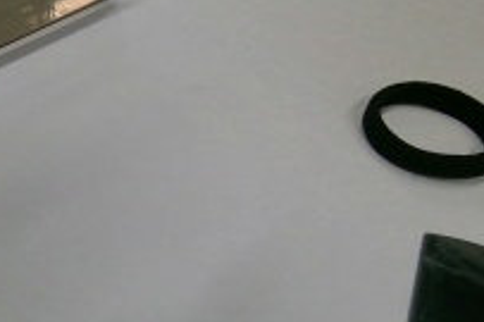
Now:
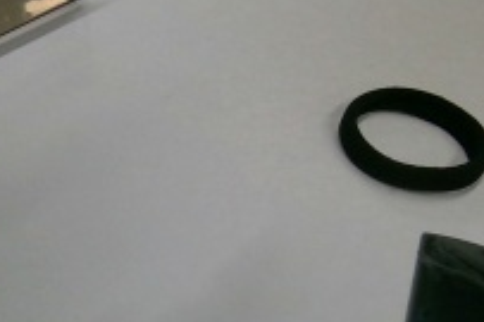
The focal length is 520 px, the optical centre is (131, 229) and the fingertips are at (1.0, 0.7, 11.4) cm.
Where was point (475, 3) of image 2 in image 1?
out of view
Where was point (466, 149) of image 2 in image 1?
[483, 139]
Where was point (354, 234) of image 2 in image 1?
[378, 217]
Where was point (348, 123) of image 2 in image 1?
[372, 114]
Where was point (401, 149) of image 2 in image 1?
[423, 138]
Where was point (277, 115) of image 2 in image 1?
[303, 107]
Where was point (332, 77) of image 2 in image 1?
[355, 72]
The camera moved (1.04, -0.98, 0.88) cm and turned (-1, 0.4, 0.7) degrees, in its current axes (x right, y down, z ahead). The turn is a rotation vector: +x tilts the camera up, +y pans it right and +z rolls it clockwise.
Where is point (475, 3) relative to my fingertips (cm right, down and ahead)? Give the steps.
In image 1: out of view, so can't triangulate
Depth: about 23.3 cm
Right of the camera: about 15.6 cm
Down from the camera: about -10.3 cm
From the fingertips = (right, down, depth) - fingertips = (15.6, -10.3, 23.3) - (1.0, 0.7, 11.4) = (14.6, -11.0, 11.9) cm
Between the fingers? no
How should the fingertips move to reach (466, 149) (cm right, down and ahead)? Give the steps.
In image 1: (483, 139)
Lens distortion: small
Without the rotation = (483, 139) rotated by (1, -0.4, -0.7) degrees = (478, 126)
Parallax in y = 126 - 149 = -23 px
Pixels from centre = 126 - 229 = -103 px
Depth = (focal length * move down - pixels from centre * move ahead) / parallax = (520 * (-0.98) - (-103) * 0.88) / (-23) = (-509.6 - (-90.64)) / (-23) = -418.96 / (-23) = 18.2 cm
Right of the camera = (x - centre x) * depth / focal length = (466 - 131) * 18.2 / 520 = 11.7 cm
Down from the camera = (y - centre y) * depth / focal length = (149 - 229) * 18.2 / 520 = -2.8 cm
From the fingertips = (right, down, depth) - fingertips = (11.7, -2.8, 18.2) - (1.0, 0.7, 11.4) = (10.7, -3.5, 6.8) cm
Between the fingers? no
